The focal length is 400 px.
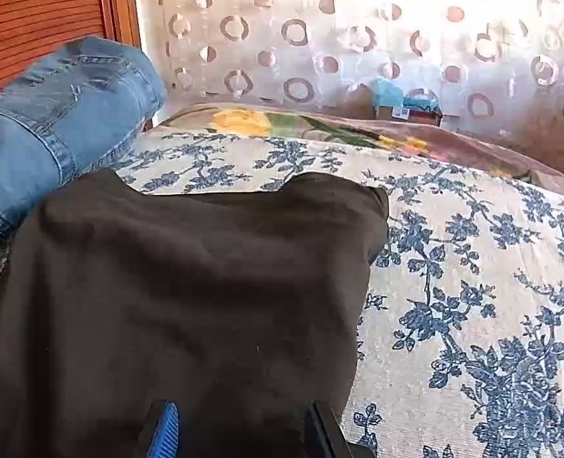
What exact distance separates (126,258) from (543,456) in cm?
21.1

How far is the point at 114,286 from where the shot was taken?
0.176m

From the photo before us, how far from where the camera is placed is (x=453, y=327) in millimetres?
179

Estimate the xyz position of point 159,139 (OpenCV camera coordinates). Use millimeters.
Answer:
(-125, -98, 404)

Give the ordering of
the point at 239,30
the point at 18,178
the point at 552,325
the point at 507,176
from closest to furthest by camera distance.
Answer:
the point at 552,325 → the point at 18,178 → the point at 507,176 → the point at 239,30

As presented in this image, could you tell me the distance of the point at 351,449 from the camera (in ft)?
0.290

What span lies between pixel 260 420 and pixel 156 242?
111 mm

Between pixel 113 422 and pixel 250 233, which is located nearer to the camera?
pixel 113 422

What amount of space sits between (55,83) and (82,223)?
20.8 cm

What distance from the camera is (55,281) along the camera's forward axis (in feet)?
0.568

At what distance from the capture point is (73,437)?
0.110 metres

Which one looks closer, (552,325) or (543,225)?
(552,325)

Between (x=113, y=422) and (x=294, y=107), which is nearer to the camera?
(x=113, y=422)

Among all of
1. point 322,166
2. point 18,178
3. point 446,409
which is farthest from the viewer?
point 322,166

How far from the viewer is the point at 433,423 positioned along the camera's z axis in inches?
5.29

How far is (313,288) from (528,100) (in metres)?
2.032

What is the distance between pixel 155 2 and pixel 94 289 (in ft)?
7.521

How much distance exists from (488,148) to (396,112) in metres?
0.609

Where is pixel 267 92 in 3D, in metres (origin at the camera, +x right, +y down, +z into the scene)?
(-0.065, -0.733, 2.074)

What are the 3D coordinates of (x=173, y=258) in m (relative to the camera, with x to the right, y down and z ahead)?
(-0.052, 0.013, 0.188)

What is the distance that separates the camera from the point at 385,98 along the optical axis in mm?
1827

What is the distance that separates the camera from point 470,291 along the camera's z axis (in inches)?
8.00

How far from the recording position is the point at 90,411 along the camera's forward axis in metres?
0.120
